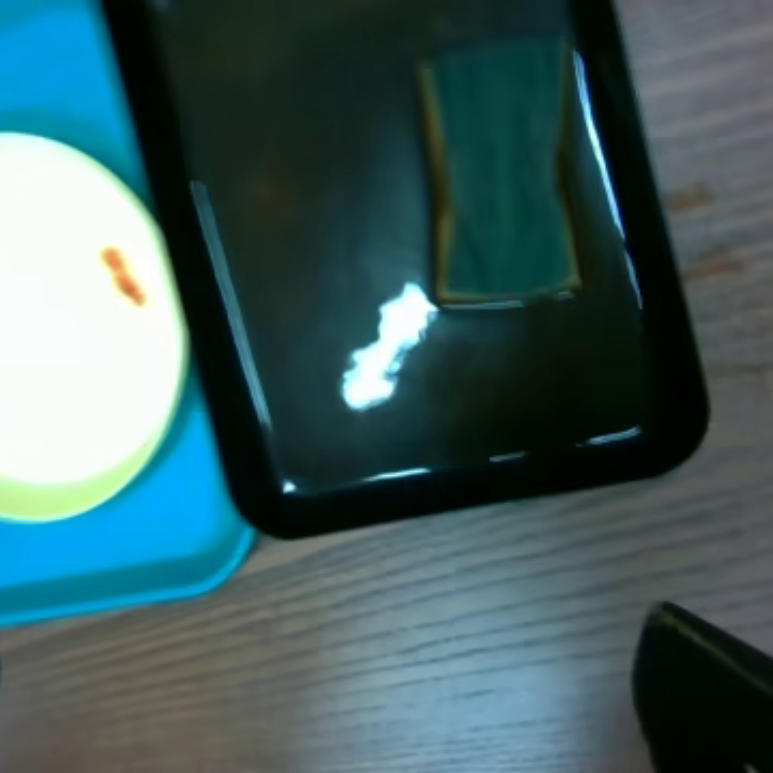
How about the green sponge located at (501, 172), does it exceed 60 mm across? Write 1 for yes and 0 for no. 0
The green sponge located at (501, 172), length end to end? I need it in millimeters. I make the green sponge located at (501, 172) about 99 mm.
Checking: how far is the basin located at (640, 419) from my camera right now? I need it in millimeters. Roughly 281 mm from the viewpoint.
